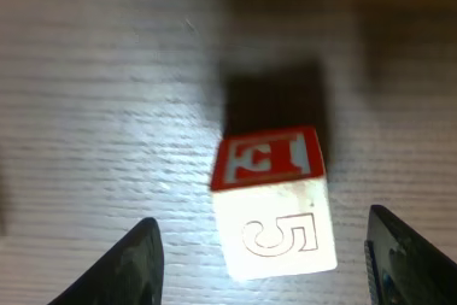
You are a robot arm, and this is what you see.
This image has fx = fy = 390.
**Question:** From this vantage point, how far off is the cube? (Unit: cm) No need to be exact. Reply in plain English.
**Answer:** The camera depth at the cube is 10 centimetres.

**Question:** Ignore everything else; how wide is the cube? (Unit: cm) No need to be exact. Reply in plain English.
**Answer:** The estimated width of the cube is 3 centimetres.

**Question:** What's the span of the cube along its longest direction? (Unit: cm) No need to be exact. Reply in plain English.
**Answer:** Measured along its longest side, the cube is about 4 centimetres.

